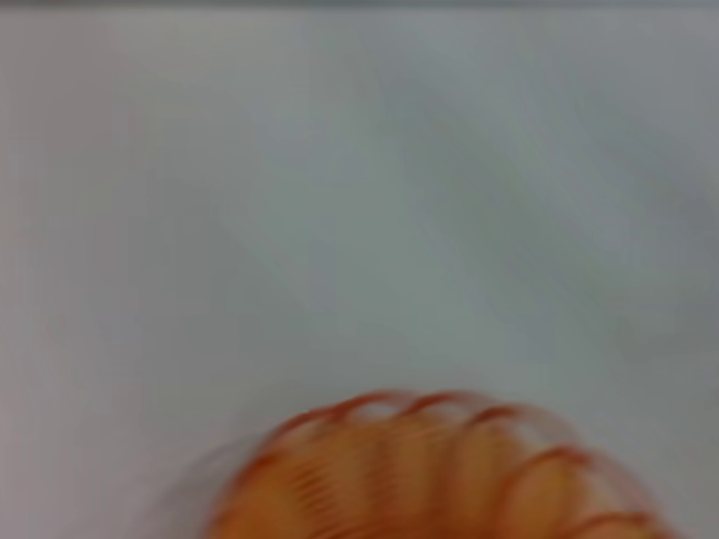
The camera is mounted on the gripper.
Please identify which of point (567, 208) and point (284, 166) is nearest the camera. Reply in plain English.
Point (284, 166), it seems.

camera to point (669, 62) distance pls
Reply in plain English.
700 mm from the camera.

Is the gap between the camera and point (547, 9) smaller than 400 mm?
no

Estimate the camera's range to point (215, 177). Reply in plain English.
Point (215, 177) sits about 407 mm away.

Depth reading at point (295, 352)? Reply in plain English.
I'd estimate 369 mm.

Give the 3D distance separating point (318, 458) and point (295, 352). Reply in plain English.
Estimated: 53 mm.

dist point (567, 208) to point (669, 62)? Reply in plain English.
Somewhere around 246 mm.

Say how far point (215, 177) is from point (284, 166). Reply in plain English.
Somewhere around 38 mm.

